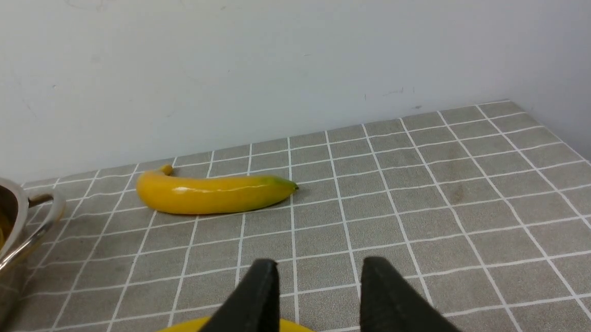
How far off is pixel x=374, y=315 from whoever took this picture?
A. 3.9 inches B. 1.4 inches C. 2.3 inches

A

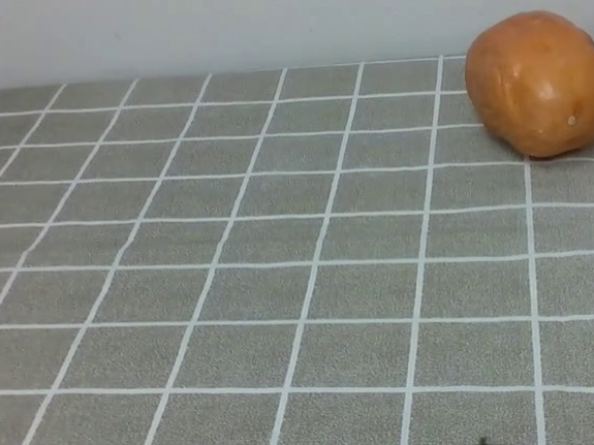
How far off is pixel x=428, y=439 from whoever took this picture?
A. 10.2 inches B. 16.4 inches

A

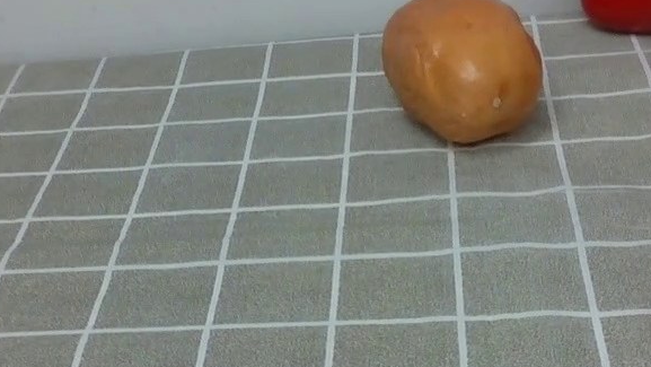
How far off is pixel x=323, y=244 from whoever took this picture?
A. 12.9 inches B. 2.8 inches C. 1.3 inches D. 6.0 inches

A

